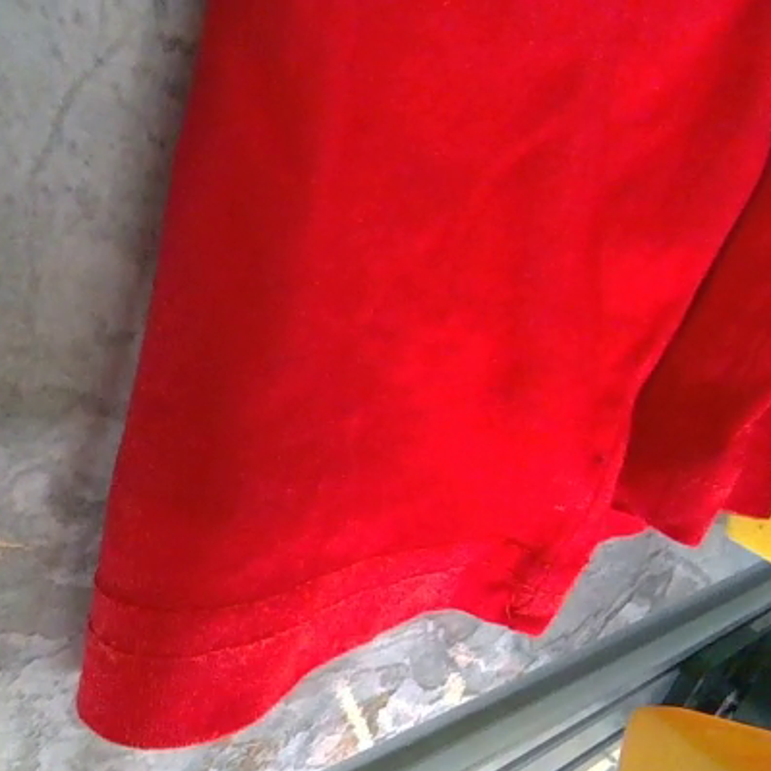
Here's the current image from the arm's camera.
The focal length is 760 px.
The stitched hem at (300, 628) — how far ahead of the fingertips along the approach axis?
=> 22 mm
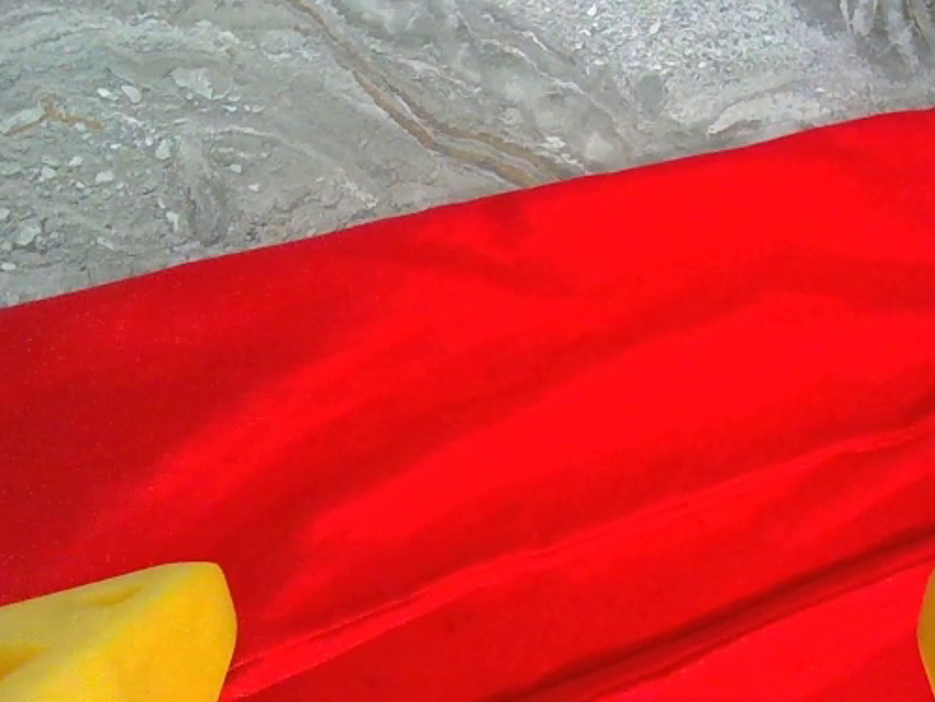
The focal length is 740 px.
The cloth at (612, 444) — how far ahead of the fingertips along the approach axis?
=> 112 mm
